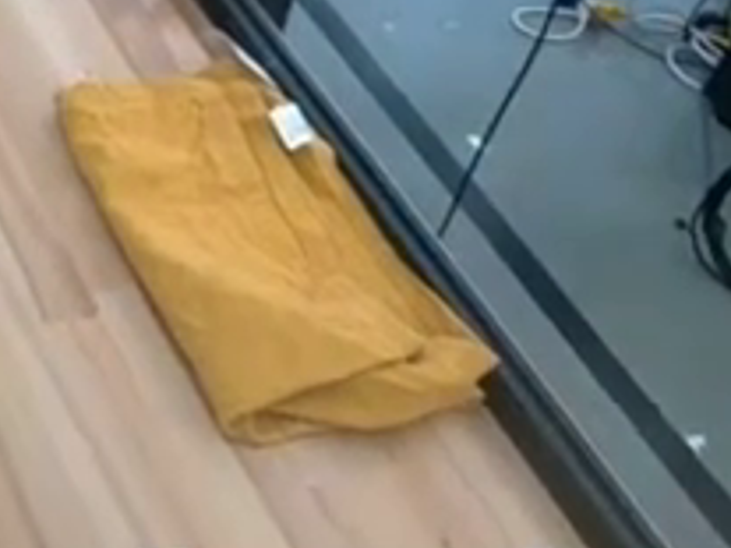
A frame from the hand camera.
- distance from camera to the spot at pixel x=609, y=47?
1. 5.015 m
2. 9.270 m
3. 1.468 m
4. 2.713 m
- 4.
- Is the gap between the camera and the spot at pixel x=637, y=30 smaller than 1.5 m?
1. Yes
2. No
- 2.
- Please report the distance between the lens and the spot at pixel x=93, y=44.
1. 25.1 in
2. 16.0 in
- 1.
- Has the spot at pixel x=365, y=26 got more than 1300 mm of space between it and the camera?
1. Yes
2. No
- 1.
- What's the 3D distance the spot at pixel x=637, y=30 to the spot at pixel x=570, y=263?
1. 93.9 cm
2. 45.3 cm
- 1.
